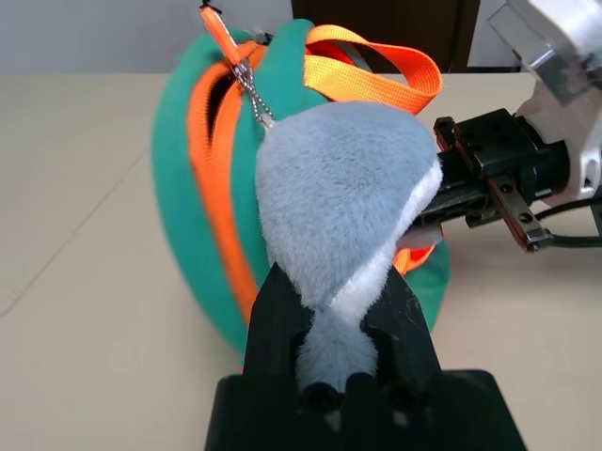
What's the range from the camera to point <452, 397>? Round it. Say it as you would aloud.
six centimetres
Point <420, 66> or point <331, 134>: which one is farther away from the camera?
point <420, 66>
Camera-to-point <317, 165> range? Round it. Say it as you would aloud.
eleven centimetres
Looking at this photo, what's the depth of point <361, 336>? Round it. Say it as you would aloud.
eight centimetres
Depth estimate for point <286, 155>, please. Round it. Say it as you would aloud.
eleven centimetres
